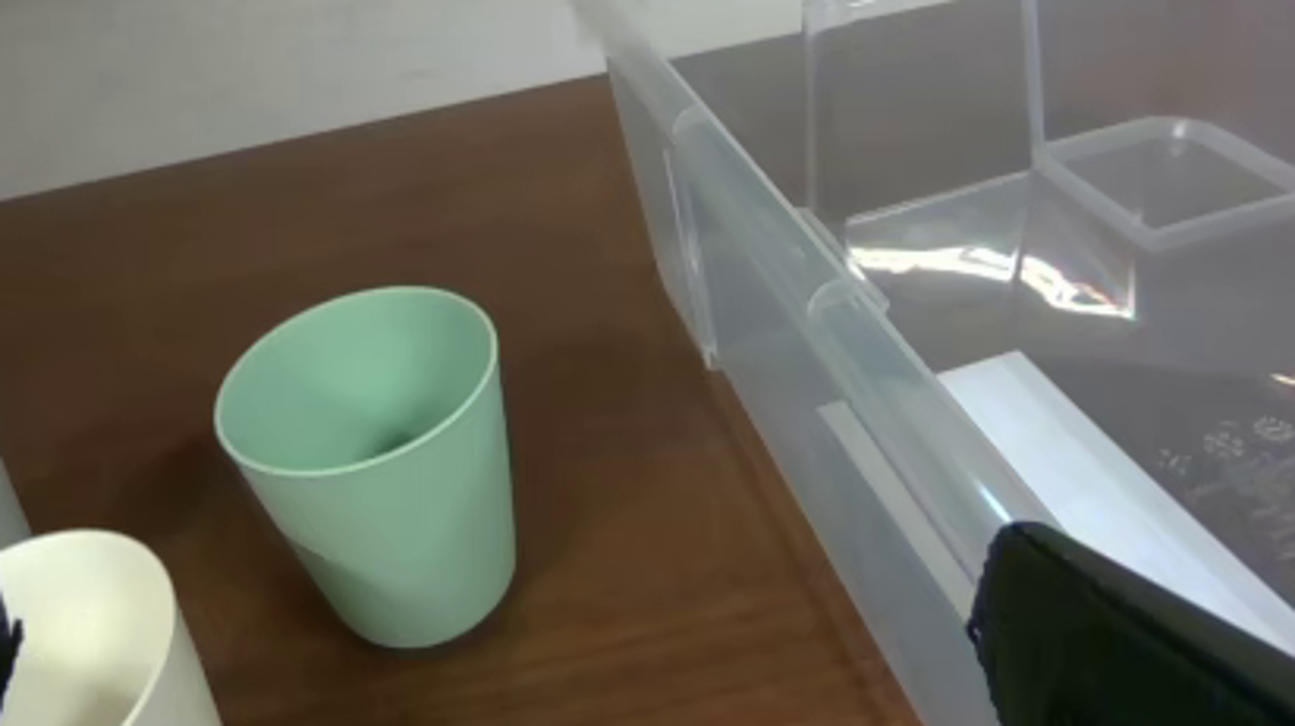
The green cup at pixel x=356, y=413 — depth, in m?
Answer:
Depth: 0.319 meters.
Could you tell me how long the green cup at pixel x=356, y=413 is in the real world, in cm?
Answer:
That's around 10.1 centimeters.
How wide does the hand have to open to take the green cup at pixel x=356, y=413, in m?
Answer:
Maybe 0.067 meters.
